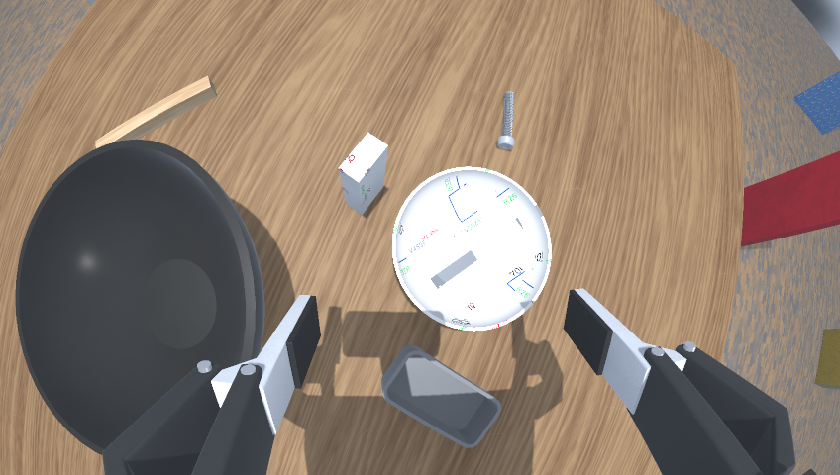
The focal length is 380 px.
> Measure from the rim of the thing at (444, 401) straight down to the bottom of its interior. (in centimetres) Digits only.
2.9
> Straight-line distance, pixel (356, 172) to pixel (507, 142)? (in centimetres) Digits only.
12.9
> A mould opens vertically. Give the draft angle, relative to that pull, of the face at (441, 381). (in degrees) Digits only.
90
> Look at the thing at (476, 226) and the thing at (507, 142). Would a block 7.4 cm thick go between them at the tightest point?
no
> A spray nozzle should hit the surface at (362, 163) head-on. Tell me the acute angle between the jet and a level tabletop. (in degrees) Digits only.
90
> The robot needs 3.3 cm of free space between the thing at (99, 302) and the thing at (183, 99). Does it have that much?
yes
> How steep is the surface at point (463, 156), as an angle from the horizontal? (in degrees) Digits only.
0
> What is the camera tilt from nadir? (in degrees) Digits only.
12
